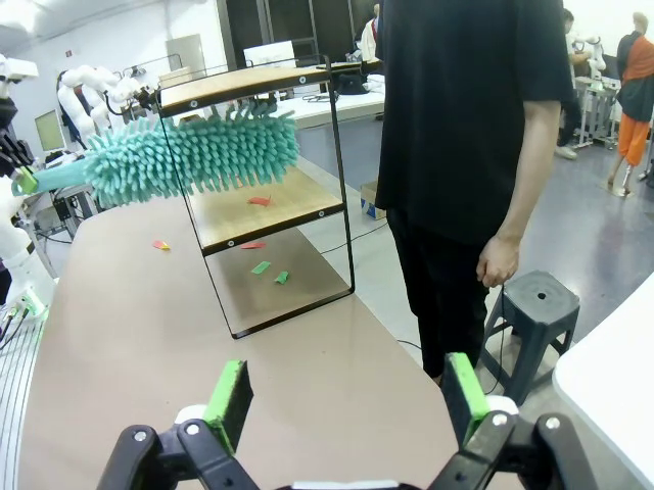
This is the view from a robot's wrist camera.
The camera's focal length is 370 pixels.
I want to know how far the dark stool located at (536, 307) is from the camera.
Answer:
about 103.7 cm
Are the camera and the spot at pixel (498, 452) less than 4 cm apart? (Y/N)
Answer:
N
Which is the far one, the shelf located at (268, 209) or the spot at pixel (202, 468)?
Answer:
the shelf located at (268, 209)
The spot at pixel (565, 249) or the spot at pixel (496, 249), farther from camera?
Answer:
the spot at pixel (565, 249)
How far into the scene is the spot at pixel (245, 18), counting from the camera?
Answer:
about 599.1 cm
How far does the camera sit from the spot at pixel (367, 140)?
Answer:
about 426.0 cm
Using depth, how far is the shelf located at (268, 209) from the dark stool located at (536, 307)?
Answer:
about 94.2 cm
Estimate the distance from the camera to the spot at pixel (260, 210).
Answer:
about 52.0 cm
